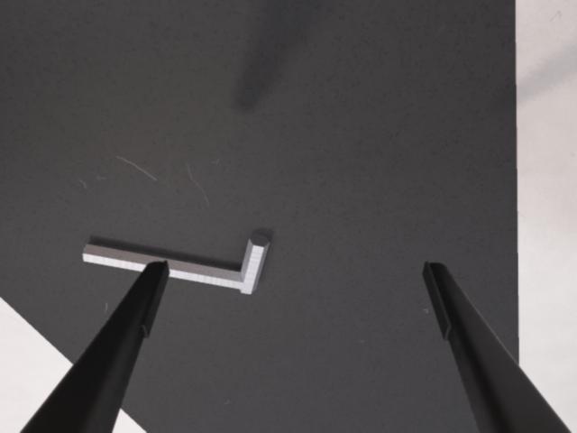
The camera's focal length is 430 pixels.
Between pixel (554, 256) and the hex key at (187, 267), what's the distance in cm? Just the number.
Answer:
16.6
Estimate the camera's range to the hex key at (187, 267). (Unit: cm) Just the number.
Answer:
19.7
between pixel (250, 357) and pixel (500, 37) which is further from camera
Answer:
pixel (250, 357)
Guess how far pixel (6, 280) is from the lens. (Unit: cm) Just the number.
Answer:
21.3
